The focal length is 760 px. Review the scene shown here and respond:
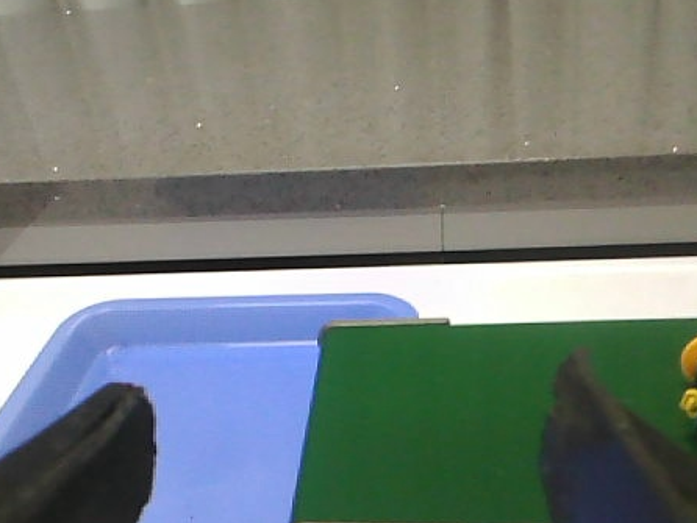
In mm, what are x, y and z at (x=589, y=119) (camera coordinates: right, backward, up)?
(205, -650, 121)

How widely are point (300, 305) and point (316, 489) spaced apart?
0.213 metres

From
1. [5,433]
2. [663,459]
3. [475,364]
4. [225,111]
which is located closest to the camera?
[663,459]

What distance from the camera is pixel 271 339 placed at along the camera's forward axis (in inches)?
22.37

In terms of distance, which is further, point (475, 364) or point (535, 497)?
point (475, 364)

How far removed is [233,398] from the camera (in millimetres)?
522

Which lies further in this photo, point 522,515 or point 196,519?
point 196,519

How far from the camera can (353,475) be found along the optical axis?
0.366 meters

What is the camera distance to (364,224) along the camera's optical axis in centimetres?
64.1

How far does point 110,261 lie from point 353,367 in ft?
1.098

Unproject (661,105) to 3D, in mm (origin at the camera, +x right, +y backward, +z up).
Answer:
(272, -664, 135)

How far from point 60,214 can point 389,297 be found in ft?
0.987

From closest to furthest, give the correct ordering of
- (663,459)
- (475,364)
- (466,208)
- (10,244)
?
1. (663,459)
2. (475,364)
3. (466,208)
4. (10,244)

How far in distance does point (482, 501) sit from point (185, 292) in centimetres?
36.9

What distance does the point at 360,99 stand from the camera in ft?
2.442

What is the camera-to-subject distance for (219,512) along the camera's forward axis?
1.435 ft

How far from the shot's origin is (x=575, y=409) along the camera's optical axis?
108 mm

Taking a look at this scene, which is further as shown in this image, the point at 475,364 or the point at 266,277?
the point at 266,277

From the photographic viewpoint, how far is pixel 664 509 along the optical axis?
82mm

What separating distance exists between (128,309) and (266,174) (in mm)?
151

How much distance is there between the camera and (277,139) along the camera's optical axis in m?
0.671

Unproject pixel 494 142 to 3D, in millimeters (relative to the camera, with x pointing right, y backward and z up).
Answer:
(119, -624, 97)

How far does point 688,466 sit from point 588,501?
1.9cm
